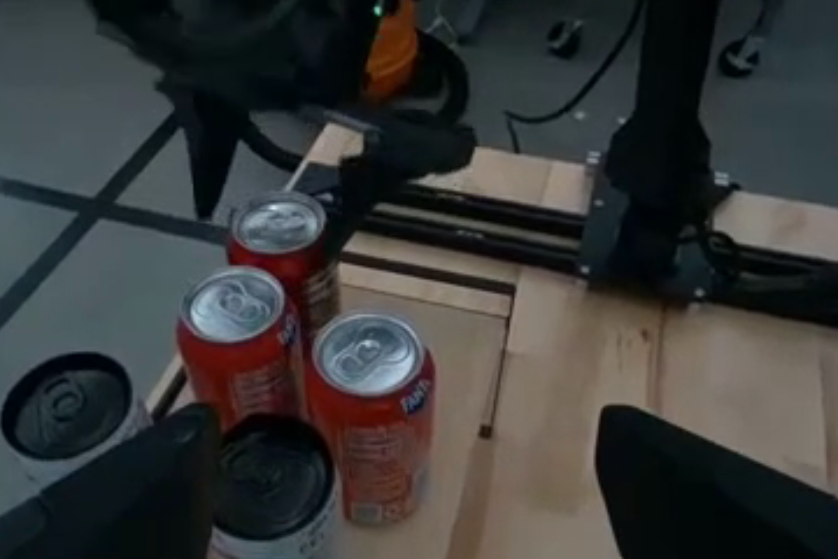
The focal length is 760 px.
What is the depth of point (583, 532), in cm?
57.8
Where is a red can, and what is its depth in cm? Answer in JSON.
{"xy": [236, 329], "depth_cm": 36.3}
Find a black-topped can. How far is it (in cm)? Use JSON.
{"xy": [70, 411], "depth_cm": 30.7}
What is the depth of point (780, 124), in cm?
233.6
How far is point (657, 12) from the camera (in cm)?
56.2
